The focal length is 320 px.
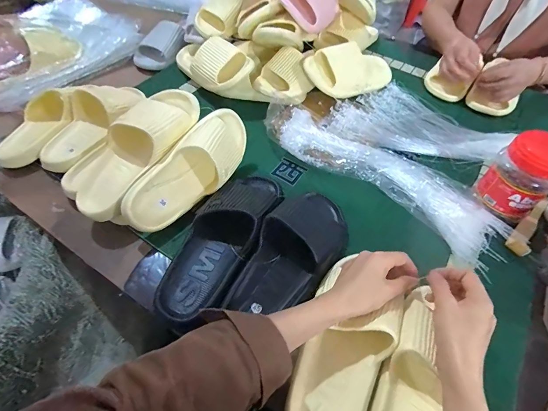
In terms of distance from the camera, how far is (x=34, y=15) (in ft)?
2.856

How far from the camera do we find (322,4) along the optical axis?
0.715m

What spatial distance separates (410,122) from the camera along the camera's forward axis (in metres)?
0.669

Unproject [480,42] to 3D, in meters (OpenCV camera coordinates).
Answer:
(0.582, -0.459, 0.885)

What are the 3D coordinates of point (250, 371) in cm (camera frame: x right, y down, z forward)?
(-2.3, 16.0, 30.5)

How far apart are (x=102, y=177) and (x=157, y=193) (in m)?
0.098

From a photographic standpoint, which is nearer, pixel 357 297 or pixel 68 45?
pixel 357 297

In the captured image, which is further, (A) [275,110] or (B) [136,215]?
(A) [275,110]

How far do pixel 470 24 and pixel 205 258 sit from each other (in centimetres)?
97.6

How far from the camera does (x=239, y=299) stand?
0.430 meters

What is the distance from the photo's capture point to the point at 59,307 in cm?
49.8

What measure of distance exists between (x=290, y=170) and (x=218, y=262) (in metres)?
0.243

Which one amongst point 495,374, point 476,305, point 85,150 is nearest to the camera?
point 476,305

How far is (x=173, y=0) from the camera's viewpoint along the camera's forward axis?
122.9 cm

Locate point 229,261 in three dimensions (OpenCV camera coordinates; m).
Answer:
(-0.064, 0.082, 0.462)

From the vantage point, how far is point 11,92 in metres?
0.715

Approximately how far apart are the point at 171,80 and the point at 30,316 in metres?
0.611

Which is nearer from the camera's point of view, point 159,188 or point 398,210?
point 159,188

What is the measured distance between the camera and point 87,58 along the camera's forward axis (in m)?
0.793

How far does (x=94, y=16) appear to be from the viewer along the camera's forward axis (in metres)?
0.950

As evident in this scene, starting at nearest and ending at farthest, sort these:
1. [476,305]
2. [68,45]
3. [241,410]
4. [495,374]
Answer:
[241,410] → [476,305] → [495,374] → [68,45]

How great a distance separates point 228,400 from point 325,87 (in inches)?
24.03

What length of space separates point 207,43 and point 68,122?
0.334m
